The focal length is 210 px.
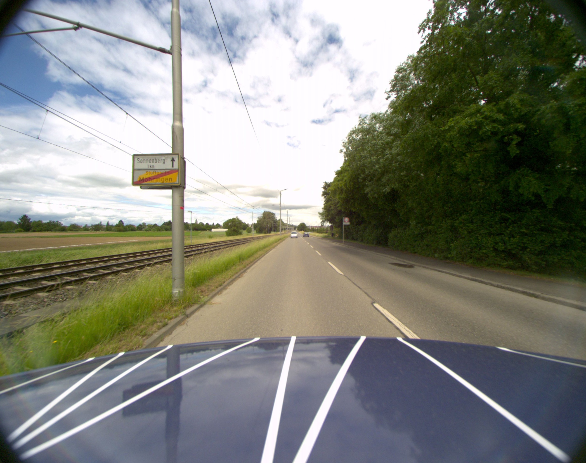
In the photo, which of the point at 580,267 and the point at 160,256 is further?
the point at 160,256

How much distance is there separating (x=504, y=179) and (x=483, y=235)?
2227 mm

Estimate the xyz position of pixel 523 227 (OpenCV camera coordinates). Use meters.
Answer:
(8.23, -0.21, 7.39)

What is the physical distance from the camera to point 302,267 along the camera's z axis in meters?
9.52

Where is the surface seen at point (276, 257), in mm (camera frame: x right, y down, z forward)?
(-1110, 1524, 13214)

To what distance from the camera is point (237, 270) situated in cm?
853

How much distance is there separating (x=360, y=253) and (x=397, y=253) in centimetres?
253

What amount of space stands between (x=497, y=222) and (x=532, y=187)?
2437 mm

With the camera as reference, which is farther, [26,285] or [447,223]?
[447,223]

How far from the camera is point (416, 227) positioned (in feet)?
42.8

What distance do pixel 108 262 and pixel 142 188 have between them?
10477mm

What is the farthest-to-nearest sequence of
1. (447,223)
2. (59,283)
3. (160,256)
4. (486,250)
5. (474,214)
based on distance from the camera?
(160,256)
(447,223)
(474,214)
(486,250)
(59,283)

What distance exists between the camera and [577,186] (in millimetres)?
6468

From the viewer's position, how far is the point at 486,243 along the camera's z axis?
27.1ft

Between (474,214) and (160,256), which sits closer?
(474,214)

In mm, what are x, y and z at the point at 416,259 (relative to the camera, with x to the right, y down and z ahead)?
(6813, 1450, 11473)

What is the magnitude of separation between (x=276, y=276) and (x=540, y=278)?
32.8ft

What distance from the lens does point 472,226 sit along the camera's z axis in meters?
9.05

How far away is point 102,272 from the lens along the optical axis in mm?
8995

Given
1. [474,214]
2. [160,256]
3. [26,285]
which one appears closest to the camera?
[26,285]

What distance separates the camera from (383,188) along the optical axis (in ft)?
45.2

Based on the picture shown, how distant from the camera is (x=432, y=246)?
11.1 metres

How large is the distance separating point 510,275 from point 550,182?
331cm
